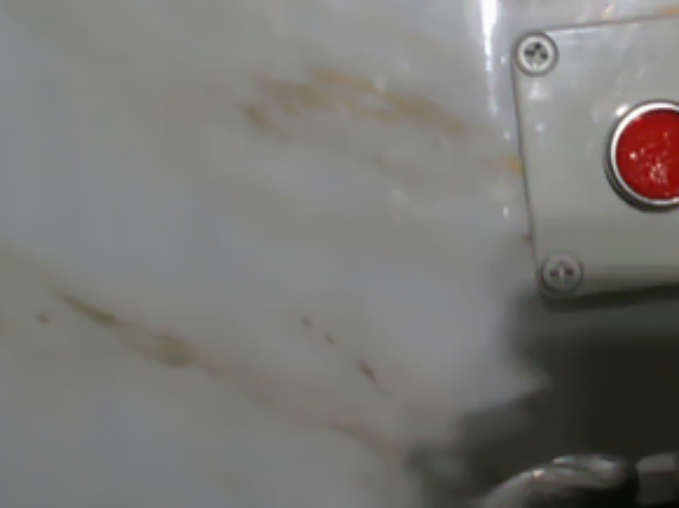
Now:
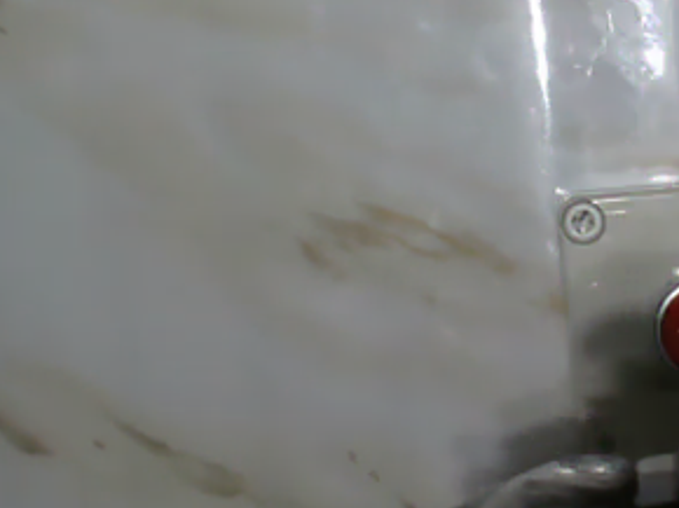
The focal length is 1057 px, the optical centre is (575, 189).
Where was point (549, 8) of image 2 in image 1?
out of view
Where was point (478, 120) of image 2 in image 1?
out of view
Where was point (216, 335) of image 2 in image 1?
[160, 203]
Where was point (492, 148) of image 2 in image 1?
[437, 6]
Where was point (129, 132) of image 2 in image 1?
out of view
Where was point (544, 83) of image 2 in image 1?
out of view
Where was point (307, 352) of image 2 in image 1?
[255, 217]
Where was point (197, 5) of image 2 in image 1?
out of view
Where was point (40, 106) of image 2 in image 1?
out of view
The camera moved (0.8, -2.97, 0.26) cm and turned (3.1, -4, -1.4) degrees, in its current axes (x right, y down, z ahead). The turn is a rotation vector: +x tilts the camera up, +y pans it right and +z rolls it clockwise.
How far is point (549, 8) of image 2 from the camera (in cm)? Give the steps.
Same point in image 1: out of view, so can't triangulate
Depth ~ 36.7 cm
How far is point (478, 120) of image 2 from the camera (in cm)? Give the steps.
Same point in image 1: out of view, so can't triangulate
Depth ~ 36.8 cm
